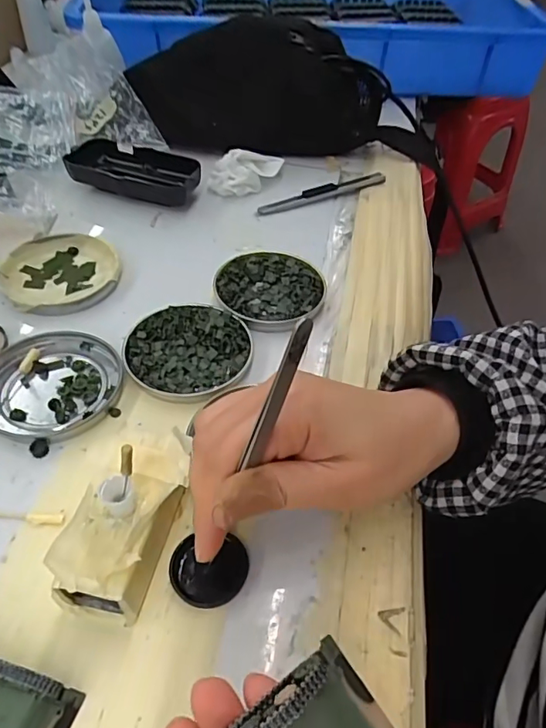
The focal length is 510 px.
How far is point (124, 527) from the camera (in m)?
0.21
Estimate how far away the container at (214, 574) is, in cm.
24.1
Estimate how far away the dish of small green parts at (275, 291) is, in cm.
36.8
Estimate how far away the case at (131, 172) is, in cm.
43.7
